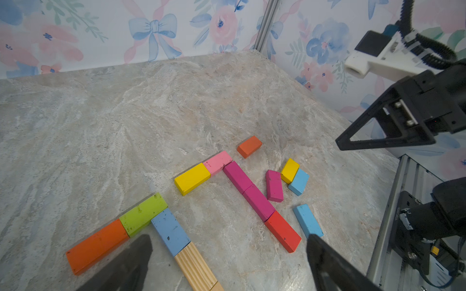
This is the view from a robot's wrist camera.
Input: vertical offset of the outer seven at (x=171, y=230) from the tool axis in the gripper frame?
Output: Down by 12.3 cm
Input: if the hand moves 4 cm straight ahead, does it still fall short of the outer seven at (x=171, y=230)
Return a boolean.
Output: True
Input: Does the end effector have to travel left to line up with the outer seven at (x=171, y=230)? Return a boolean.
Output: True
